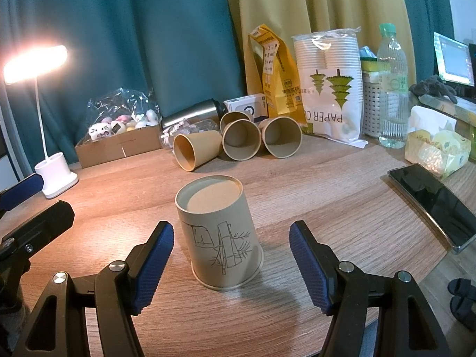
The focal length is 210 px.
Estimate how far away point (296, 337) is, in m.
0.12
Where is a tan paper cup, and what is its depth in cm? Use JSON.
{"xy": [226, 251], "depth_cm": 15.3}
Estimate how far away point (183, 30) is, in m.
0.47
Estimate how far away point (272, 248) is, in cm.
20.1
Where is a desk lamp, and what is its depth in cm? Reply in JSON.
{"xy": [65, 178], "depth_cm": 40.5}
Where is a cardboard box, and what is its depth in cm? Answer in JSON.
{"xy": [133, 142], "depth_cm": 50.9}
